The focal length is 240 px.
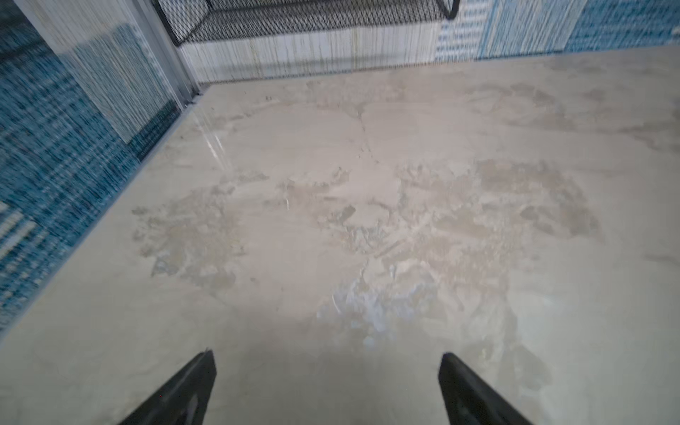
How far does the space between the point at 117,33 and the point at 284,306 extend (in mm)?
427

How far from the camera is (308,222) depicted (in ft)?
0.664

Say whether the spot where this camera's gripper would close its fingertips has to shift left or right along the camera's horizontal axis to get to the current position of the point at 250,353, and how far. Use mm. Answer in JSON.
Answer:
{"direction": "left", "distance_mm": 45}

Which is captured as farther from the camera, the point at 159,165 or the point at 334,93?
the point at 334,93

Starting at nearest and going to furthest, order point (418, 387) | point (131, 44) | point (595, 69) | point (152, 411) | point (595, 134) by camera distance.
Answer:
point (152, 411), point (418, 387), point (595, 134), point (595, 69), point (131, 44)

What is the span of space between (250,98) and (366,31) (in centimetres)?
20.8

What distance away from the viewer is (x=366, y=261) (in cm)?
17.4

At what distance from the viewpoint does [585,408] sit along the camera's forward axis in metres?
0.114

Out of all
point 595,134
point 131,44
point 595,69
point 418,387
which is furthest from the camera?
point 131,44

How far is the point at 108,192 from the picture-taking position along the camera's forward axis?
31.9cm

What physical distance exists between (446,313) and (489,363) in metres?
0.029

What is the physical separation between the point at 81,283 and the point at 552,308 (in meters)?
0.332

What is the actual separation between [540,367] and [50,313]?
321mm

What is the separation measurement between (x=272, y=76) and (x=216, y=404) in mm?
430

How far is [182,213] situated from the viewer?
226 mm

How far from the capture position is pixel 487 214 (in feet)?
0.618

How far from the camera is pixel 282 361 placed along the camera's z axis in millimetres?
140

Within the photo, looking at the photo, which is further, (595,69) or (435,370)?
(595,69)

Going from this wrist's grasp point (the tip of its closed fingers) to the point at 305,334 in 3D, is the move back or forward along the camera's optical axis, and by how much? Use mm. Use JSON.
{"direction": "forward", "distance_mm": 53}

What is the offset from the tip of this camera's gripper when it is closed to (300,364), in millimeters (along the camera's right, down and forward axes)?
(-14, 36, 44)

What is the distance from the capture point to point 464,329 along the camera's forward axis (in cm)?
14.0

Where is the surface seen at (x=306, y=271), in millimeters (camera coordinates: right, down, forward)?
(-15, 45, 175)

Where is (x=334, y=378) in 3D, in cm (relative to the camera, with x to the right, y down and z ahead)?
(0.4, 9.0, 13.2)

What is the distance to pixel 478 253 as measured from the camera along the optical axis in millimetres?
168

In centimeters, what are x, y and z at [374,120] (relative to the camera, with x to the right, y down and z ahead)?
(5.8, -9.6, 29.0)

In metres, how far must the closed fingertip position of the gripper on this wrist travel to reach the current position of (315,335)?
0.058

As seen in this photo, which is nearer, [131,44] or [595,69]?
[595,69]
